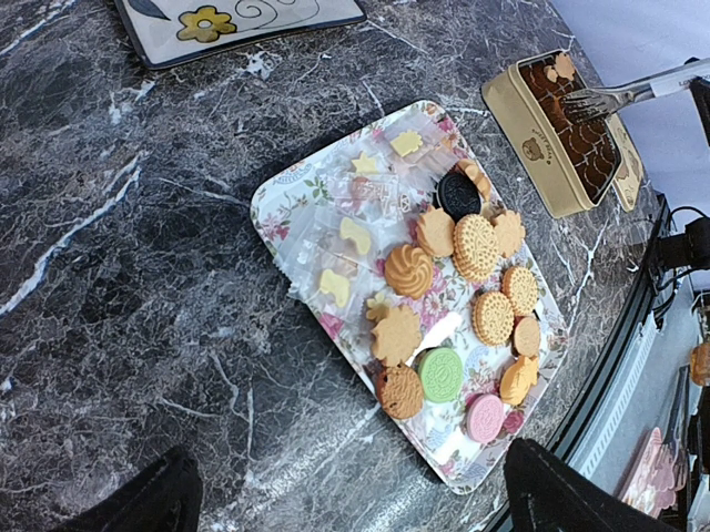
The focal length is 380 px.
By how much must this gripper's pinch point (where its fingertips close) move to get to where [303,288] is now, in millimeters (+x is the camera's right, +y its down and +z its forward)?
(-29, -41, 146)

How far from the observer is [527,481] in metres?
0.078

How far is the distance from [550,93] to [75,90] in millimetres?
469

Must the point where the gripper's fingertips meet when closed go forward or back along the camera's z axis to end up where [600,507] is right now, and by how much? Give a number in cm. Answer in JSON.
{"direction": "back", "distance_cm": 4.0}

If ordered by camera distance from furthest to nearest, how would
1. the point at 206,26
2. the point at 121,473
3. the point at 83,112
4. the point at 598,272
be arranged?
the point at 598,272, the point at 206,26, the point at 83,112, the point at 121,473

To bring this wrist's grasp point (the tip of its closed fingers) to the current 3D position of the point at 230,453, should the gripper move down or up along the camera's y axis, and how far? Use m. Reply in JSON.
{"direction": "down", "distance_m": 0.065}

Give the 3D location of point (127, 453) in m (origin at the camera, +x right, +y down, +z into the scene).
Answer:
(-0.134, 0.114, 0.187)

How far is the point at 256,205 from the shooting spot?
236 millimetres

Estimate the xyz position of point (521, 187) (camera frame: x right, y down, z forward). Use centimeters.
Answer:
(19.4, -8.8, 38.2)

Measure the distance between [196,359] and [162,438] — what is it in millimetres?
56

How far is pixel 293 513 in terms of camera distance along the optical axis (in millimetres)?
225

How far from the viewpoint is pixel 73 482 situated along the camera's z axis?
0.548ft

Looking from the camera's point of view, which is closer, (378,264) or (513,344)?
(378,264)

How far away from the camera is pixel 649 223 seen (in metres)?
0.573

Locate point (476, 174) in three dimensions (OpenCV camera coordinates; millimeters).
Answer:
(114, -81, 312)

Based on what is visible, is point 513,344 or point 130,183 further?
point 513,344

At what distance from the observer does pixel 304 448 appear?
23.7cm

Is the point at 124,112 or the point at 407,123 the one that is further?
the point at 407,123

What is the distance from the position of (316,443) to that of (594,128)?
0.484m

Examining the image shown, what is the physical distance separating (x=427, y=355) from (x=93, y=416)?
23.7 centimetres

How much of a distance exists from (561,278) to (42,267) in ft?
1.581

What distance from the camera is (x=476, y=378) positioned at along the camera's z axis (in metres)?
0.305

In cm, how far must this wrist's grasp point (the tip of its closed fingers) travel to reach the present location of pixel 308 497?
17.7

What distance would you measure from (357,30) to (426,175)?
6.39 inches

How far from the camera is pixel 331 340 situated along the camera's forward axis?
25.8cm

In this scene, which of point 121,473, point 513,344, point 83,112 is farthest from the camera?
point 513,344

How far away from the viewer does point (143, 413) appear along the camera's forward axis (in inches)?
7.76
